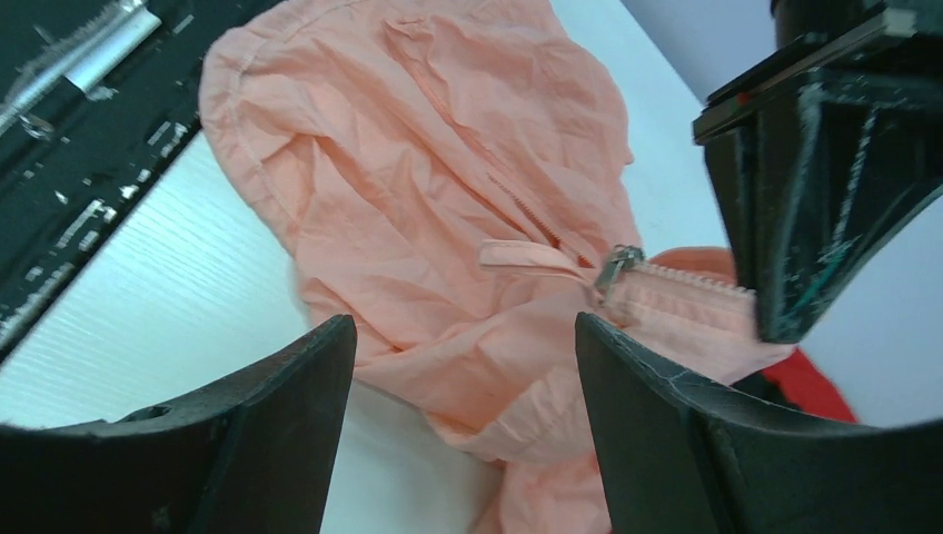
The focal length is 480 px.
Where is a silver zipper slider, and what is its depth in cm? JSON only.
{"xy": [626, 256], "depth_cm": 18.6}
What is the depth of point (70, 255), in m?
0.240
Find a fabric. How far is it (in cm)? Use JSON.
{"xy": [417, 121], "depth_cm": 36.8}
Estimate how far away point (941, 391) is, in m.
0.540
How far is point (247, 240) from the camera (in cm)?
29.6
